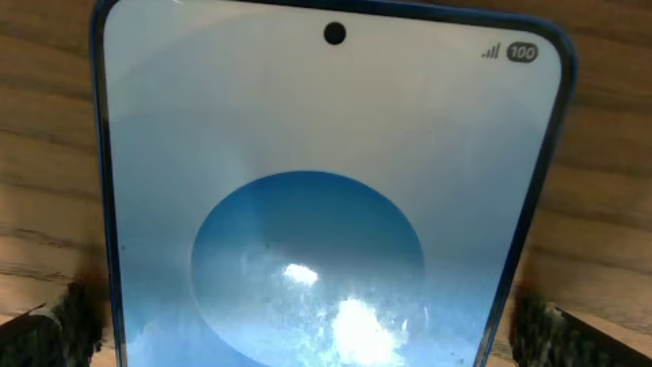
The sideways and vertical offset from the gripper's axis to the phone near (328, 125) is 0.5 cm to the right and 4.6 cm up.
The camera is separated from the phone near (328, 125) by 7.6 cm.
